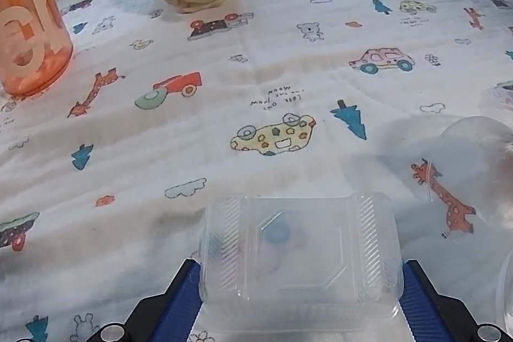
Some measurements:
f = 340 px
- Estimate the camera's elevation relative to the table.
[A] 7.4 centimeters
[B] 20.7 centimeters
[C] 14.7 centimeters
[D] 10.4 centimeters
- C
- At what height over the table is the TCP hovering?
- 1.9 centimeters
